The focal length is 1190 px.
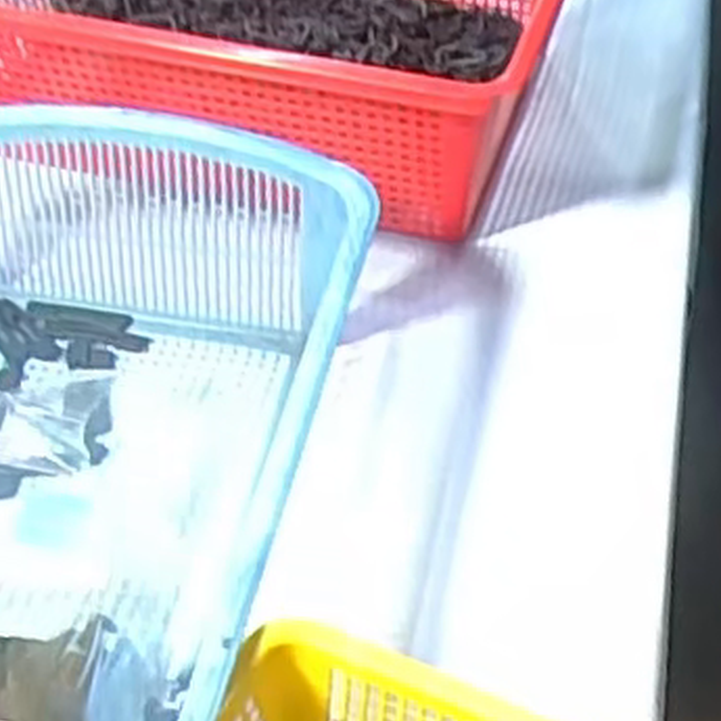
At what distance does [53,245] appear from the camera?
672mm

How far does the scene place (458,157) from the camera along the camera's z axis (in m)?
0.640

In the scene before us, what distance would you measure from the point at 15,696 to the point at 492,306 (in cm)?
33.1

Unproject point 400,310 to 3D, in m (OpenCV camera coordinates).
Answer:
(0.023, -0.028, 0.675)

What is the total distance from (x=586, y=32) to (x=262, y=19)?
0.240 metres

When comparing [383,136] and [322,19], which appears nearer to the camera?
[383,136]

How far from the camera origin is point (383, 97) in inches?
24.33

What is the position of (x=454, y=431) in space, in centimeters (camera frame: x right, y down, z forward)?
(5.5, 4.2, 69.5)

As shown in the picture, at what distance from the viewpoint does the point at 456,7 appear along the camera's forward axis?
0.860 m

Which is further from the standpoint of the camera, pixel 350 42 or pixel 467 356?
pixel 350 42

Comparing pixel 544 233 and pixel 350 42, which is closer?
pixel 544 233

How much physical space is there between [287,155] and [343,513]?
0.726 ft

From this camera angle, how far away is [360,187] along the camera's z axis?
588 millimetres

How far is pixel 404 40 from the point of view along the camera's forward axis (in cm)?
81.6

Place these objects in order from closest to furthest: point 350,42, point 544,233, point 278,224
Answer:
point 278,224
point 544,233
point 350,42

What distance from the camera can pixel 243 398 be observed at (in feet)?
2.080

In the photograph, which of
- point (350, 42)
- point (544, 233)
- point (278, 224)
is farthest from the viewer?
point (350, 42)

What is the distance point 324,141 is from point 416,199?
0.063 meters

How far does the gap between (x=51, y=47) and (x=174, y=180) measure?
0.355 ft

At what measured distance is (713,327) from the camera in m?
1.645

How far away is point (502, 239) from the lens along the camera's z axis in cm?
71.2

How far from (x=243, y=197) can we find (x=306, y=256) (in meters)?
0.044

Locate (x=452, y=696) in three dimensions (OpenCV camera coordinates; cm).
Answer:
(3.2, 11.8, 41.8)
